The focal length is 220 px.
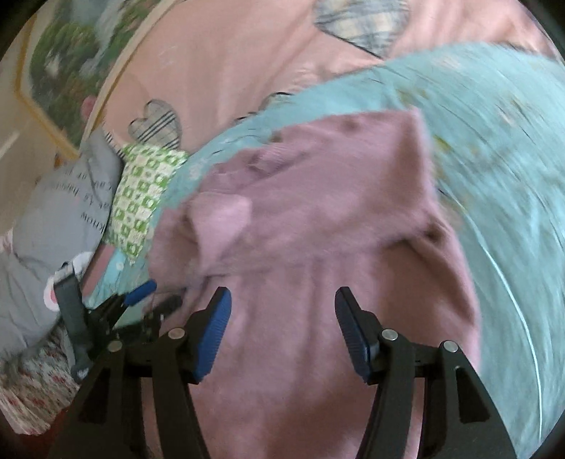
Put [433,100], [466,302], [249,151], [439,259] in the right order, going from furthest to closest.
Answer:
[249,151] > [433,100] > [439,259] > [466,302]

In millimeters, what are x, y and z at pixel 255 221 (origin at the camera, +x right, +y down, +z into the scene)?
(-32, -10, 271)

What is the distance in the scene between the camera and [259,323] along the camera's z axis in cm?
19.4

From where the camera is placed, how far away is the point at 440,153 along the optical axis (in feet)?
0.643

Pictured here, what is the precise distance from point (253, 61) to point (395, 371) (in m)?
0.519

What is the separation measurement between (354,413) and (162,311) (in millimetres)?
208

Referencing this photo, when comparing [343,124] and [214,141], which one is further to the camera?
[214,141]

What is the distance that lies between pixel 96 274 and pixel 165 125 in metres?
0.509

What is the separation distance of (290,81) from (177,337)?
494 millimetres

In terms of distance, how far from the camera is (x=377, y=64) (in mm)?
314

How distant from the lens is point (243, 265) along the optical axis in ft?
0.784

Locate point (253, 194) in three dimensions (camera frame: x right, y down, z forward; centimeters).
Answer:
(-4.1, -4.8, 30.5)

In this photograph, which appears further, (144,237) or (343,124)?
(144,237)

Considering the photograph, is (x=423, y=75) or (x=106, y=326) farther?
(x=423, y=75)

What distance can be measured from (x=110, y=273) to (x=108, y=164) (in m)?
0.360

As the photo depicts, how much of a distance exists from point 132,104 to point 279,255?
2.031 ft

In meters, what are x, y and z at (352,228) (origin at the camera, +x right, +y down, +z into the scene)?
(0.065, -0.001, 0.199)

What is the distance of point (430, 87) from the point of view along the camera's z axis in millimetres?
224

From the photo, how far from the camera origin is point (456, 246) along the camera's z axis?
12.7 cm

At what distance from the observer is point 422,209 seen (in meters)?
0.162

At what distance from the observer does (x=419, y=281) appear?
14.2 cm

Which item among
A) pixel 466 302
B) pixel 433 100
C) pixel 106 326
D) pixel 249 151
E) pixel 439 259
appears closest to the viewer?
pixel 466 302

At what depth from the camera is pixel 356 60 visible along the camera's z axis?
0.339 meters
